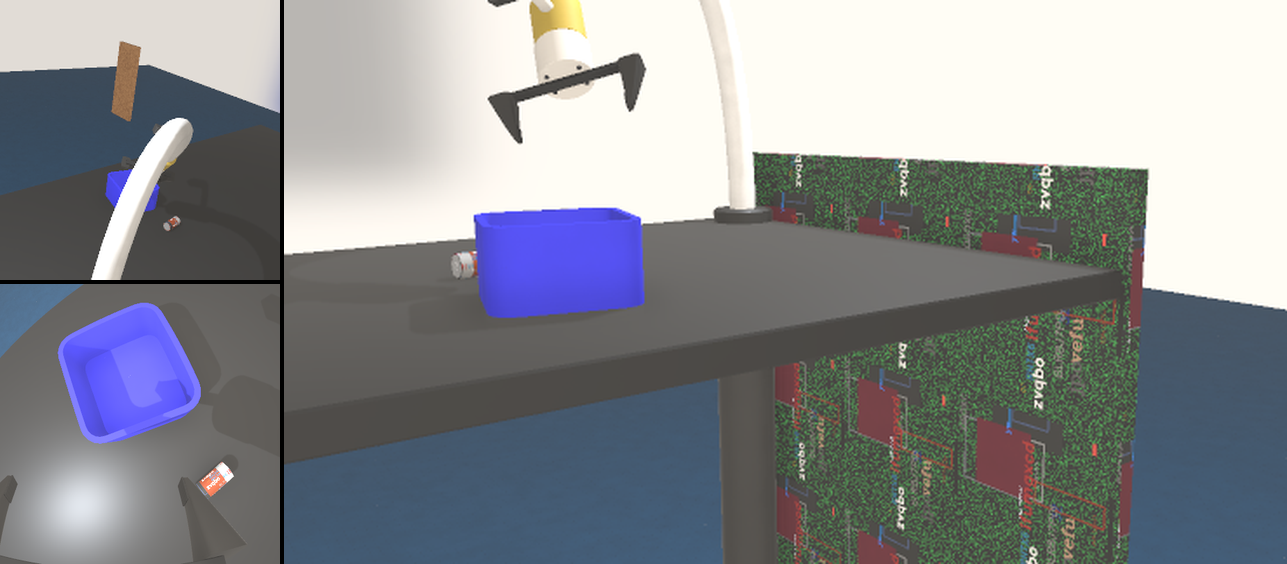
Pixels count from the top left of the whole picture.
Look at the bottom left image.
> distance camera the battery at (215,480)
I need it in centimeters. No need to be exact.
roughly 23 centimeters
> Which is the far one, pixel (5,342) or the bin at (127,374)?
pixel (5,342)
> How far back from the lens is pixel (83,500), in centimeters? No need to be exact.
roughly 27 centimeters
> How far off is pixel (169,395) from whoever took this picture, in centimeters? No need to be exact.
roughly 26 centimeters
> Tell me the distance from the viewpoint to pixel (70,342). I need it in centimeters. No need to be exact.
roughly 21 centimeters
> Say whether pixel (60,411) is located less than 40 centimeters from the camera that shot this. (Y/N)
Y
